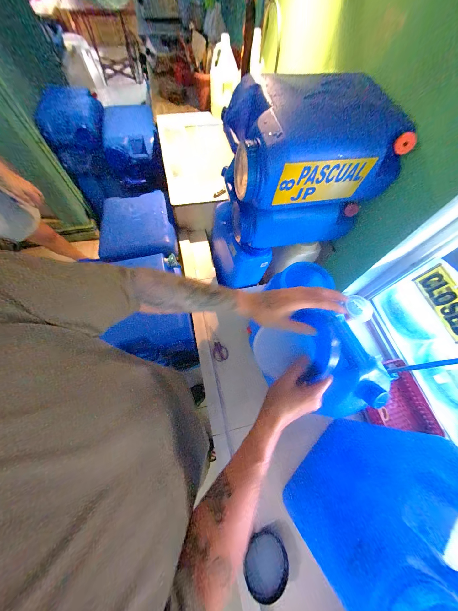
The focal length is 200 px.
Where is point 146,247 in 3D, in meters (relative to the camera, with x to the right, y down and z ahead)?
(-0.349, -0.244, 0.850)

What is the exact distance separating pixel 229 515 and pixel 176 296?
0.33 m

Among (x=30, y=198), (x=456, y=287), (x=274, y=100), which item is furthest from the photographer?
(x=30, y=198)

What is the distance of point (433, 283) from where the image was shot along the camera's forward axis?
24.40 inches

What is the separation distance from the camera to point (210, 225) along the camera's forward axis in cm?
100.2

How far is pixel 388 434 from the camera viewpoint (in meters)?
0.46

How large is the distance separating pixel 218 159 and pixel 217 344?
3.637 ft

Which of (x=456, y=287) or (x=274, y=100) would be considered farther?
(x=456, y=287)

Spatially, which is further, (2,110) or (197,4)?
(197,4)

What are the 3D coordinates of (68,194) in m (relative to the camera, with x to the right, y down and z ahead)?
(-1.141, -0.793, 1.435)

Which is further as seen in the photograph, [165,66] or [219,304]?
[165,66]

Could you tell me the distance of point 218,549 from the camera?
258mm

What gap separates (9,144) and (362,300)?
2.01 meters

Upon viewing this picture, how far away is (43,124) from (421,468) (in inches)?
82.30

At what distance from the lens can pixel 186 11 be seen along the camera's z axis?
151.0cm

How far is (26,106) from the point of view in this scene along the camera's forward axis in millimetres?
1082

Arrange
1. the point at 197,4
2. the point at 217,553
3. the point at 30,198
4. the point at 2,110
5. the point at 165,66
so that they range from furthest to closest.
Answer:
the point at 197,4 → the point at 165,66 → the point at 2,110 → the point at 30,198 → the point at 217,553

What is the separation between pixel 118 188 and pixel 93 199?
0.24 m

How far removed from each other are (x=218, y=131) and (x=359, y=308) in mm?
1214

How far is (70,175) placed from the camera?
1399 mm

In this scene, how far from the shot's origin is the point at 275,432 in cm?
32.4

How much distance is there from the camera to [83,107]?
1.16 meters

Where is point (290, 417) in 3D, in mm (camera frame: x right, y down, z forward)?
(102, 186, 335)
